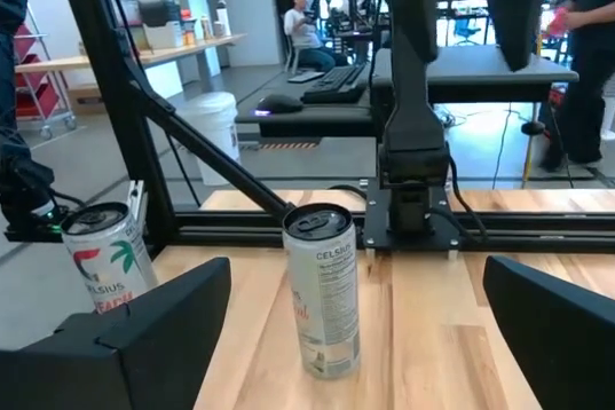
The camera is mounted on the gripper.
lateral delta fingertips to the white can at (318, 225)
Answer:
Left 17 mm
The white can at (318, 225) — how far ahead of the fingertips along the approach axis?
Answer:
Around 167 mm
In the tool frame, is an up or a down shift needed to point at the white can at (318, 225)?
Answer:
Down
